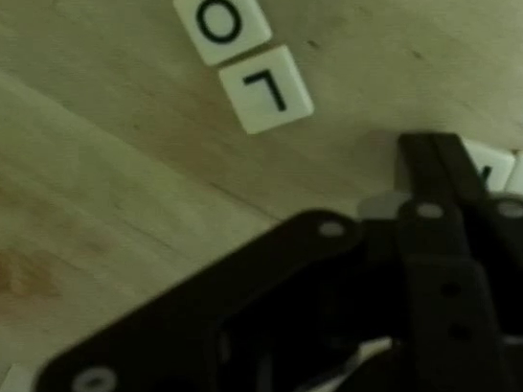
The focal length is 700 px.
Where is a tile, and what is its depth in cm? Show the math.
Location: (218, 10)
Endpoints: (189, 35), (257, 2)
Size in the image = sqrt((257 - 189)^2 + (35 - 2)^2) = 76 px
Real size ≈ 1.9 cm
Depth = focal length * real size / size in the image = 700 * 1.9 / 76 = 17.5 cm
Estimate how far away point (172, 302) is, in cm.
10.0
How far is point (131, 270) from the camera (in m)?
0.206
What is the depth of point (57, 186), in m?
0.199
